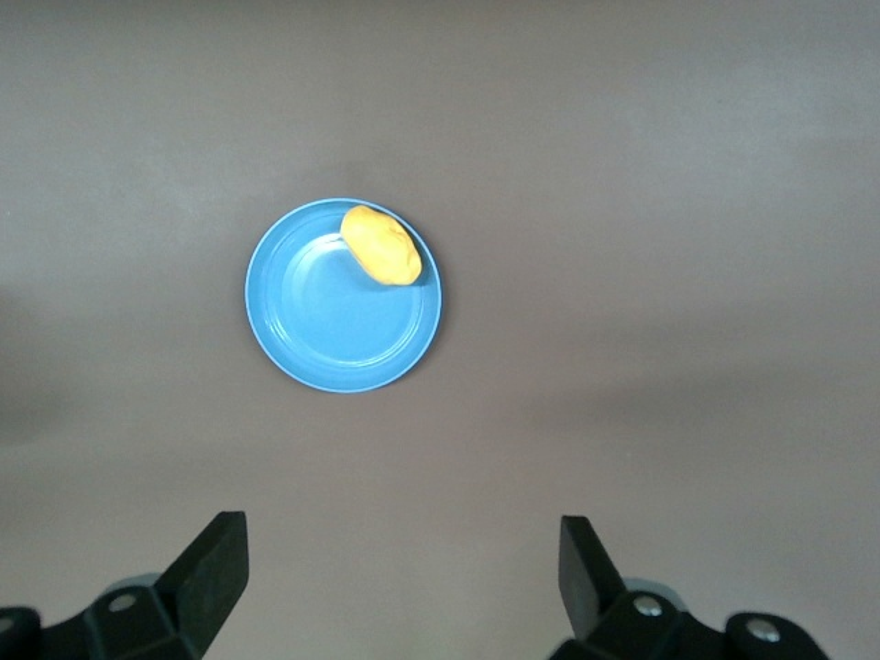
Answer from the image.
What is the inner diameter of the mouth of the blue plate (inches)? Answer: 7.2
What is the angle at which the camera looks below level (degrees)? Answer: 81
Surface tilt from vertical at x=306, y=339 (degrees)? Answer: 88
